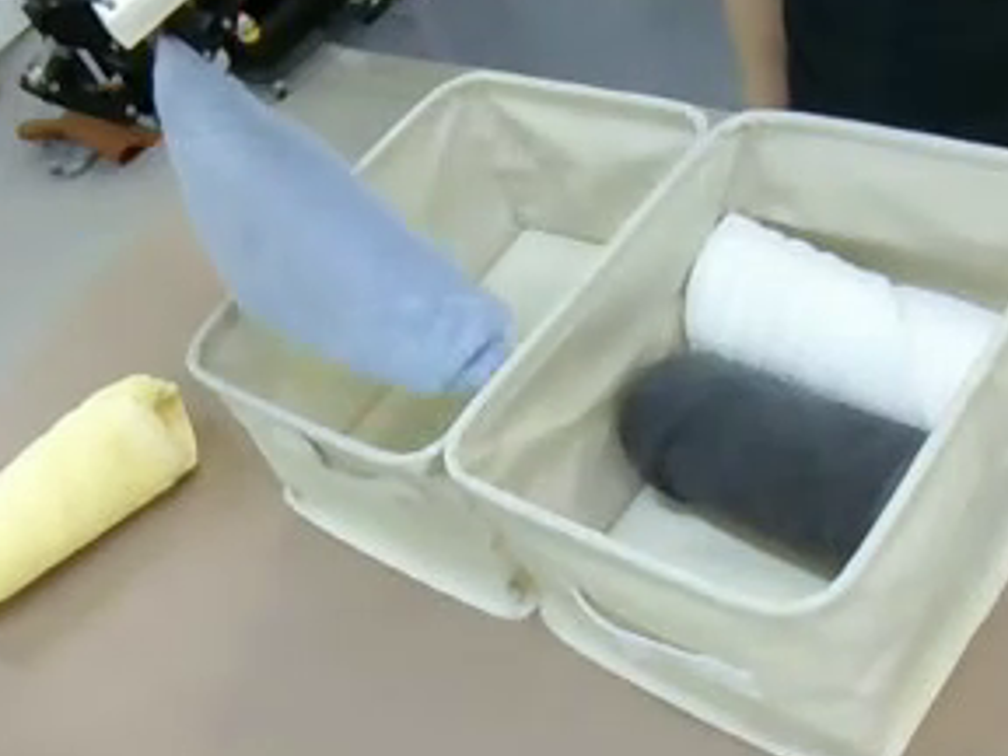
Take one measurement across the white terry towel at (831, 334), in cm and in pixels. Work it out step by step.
True span ≈ 6.9 cm
Opposite edges: (812, 386), (857, 268)
Span in pixels = √((857 - 812)² + (386 - 268)²) = 126 px
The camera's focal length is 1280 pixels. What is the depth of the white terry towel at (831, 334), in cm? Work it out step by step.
Depth = focal length · true span / span in pixels = 1280 · 6.9 / 126 = 70.1 cm
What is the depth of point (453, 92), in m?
0.813
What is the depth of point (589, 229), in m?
0.854
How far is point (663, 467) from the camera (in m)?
0.677
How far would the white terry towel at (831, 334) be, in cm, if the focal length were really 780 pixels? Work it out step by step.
Depth = focal length · true span / span in pixels = 780 · 6.9 / 126 = 42.7 cm
